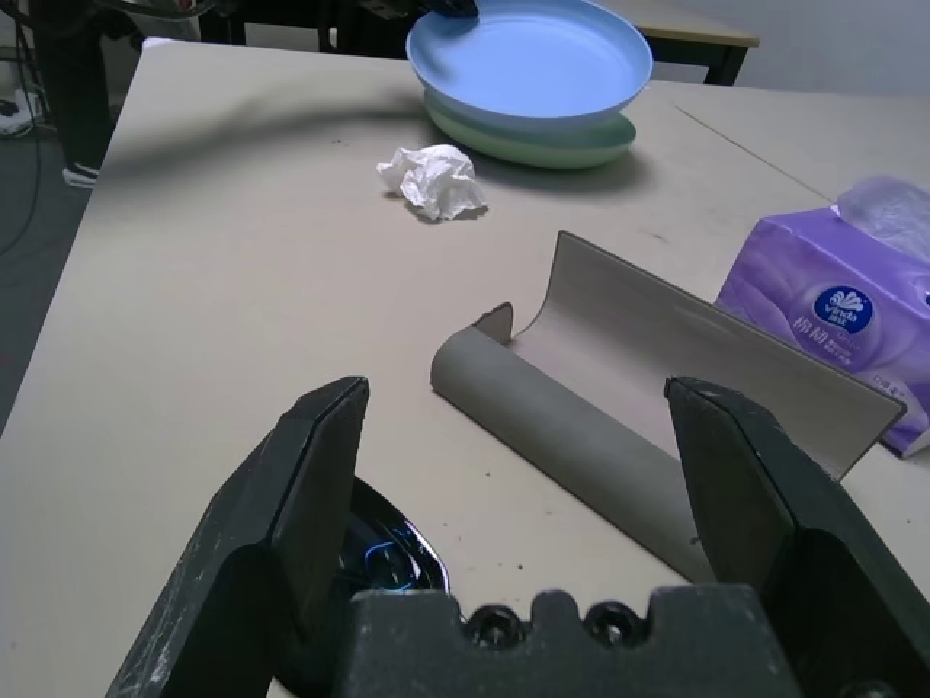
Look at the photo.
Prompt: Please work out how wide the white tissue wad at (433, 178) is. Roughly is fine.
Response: About 5 cm across.

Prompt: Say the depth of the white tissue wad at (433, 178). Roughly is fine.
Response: Roughly 36 cm from the viewpoint.

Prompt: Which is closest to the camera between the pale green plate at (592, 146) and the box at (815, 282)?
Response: The box is nearer.

